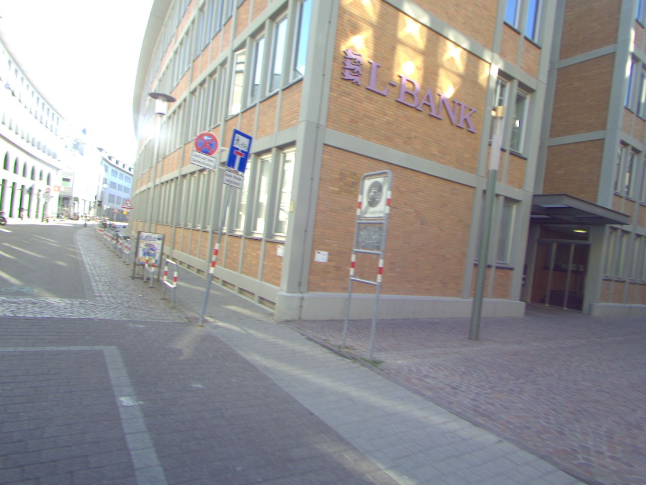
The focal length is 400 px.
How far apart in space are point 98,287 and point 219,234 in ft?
11.6

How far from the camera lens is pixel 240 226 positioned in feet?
35.1

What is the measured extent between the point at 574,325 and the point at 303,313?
8721mm

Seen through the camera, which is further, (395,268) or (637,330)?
(637,330)

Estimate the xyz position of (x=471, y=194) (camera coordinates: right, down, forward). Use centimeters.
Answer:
(397, -124, 1056)

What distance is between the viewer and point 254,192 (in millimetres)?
9999

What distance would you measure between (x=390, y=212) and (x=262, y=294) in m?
4.24

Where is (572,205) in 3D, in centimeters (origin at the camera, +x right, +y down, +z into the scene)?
(739, -106, 1156)

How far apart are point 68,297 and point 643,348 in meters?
12.2

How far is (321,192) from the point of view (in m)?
8.08

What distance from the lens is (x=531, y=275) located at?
16.9 meters

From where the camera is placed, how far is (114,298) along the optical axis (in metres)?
8.04

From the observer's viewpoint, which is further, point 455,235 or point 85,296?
point 455,235

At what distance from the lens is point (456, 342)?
291 inches

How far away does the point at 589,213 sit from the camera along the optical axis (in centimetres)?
1285

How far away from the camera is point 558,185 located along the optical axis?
16.4m

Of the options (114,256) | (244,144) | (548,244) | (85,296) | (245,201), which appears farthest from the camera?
(548,244)

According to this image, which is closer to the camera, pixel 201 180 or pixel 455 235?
pixel 455 235

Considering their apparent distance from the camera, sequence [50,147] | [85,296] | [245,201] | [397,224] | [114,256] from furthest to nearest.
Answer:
[50,147]
[114,256]
[245,201]
[397,224]
[85,296]

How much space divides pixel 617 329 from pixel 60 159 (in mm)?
76051

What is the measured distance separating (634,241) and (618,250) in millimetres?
1335

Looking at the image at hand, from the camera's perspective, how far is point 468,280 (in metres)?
10.7

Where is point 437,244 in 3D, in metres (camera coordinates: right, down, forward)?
(2.92, 0.05, 10.02)
